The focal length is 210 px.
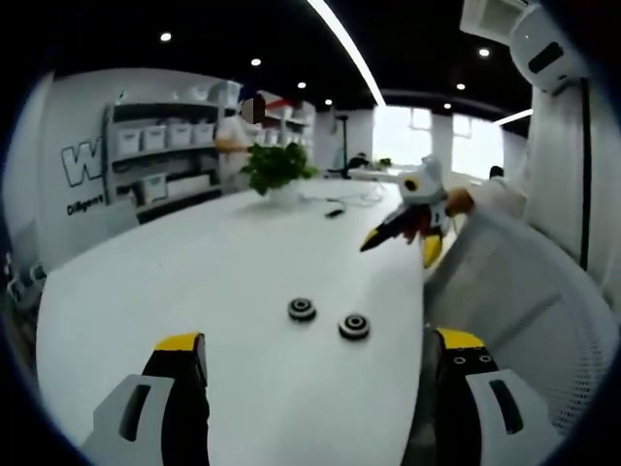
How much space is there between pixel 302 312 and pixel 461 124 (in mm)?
5697

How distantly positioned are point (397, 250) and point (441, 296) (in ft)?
0.676

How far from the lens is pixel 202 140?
193.7cm

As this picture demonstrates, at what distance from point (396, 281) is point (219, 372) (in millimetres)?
348

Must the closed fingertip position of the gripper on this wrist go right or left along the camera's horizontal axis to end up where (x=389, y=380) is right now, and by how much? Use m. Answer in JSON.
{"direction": "right", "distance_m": 0.084}

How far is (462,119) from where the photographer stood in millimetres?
3514

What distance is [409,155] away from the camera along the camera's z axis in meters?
4.441

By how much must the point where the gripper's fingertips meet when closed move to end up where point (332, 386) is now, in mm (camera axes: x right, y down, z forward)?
(15, 110, 75)

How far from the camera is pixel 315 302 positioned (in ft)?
1.101

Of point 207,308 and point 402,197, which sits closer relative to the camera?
point 207,308

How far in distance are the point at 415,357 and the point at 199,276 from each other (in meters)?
0.436

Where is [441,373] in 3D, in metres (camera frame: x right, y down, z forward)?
(0.058, 0.062, 0.067)

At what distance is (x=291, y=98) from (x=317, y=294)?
481.3cm

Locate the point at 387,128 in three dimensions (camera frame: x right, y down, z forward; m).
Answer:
(1.814, -2.774, 4.466)

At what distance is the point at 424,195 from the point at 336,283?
0.228m

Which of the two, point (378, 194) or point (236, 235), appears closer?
point (236, 235)

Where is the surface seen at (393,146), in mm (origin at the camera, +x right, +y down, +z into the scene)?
(1941, -2309, 4541)

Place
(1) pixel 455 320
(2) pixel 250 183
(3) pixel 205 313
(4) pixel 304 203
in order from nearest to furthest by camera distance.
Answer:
(1) pixel 455 320 → (3) pixel 205 313 → (2) pixel 250 183 → (4) pixel 304 203

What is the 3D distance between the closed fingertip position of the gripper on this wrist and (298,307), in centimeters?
18.8

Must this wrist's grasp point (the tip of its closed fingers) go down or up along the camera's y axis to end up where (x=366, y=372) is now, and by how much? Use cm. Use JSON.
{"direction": "down", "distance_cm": 10.3}

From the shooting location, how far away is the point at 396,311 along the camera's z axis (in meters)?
0.306

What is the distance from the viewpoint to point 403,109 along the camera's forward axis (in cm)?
412.0

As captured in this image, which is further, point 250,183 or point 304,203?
point 304,203

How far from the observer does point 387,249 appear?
51.9 centimetres

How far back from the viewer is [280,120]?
10.586ft

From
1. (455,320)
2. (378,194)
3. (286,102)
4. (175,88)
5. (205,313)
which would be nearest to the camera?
(455,320)

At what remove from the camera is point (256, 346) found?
0.245m
